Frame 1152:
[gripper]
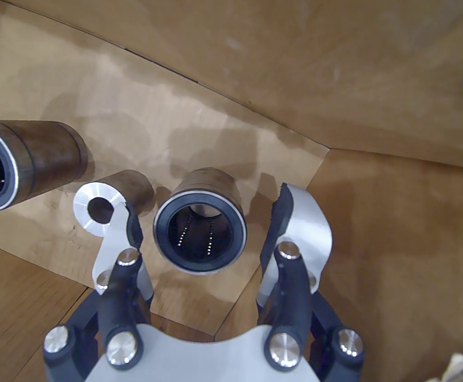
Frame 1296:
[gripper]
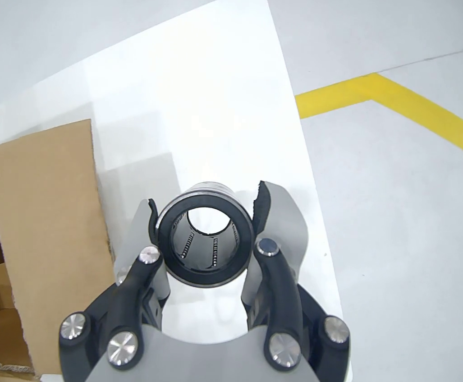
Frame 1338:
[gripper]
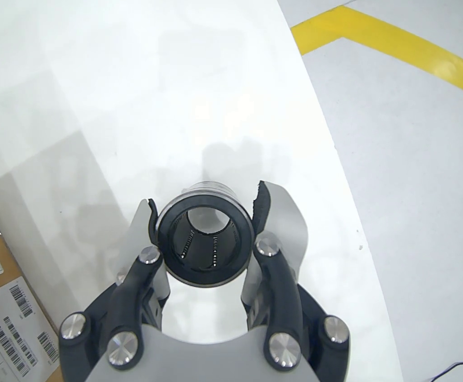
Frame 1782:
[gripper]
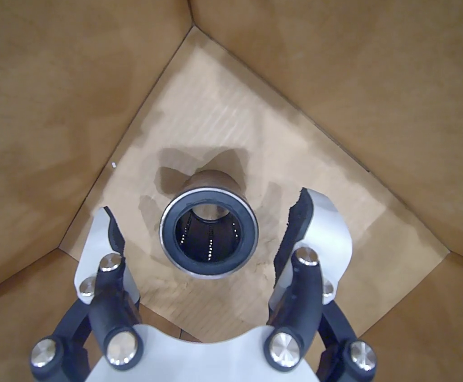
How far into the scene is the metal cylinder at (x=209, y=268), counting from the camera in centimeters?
11.1 cm.
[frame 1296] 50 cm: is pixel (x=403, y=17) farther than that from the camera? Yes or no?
Yes.
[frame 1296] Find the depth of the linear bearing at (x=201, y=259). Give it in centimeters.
11.4 cm.
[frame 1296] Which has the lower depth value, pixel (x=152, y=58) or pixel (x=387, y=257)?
Pixel (x=152, y=58).
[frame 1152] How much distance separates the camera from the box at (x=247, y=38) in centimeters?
6.1 cm.
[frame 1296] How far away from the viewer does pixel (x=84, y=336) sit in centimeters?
6.2 cm.
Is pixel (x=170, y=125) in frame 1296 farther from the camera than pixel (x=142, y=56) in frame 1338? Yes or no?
Yes.
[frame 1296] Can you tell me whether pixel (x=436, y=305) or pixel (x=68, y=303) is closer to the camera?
Pixel (x=68, y=303).
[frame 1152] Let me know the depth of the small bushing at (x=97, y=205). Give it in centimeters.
13.4 cm.
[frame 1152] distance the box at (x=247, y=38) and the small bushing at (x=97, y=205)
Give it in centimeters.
13.0 cm.
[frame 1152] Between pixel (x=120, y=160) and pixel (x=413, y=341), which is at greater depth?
Pixel (x=120, y=160).
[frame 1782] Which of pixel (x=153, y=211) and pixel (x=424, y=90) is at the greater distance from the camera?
Pixel (x=153, y=211).
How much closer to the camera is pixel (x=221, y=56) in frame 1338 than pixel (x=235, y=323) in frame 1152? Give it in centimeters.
2.6 cm.
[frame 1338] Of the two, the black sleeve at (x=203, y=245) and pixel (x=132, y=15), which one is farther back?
Pixel (x=132, y=15).
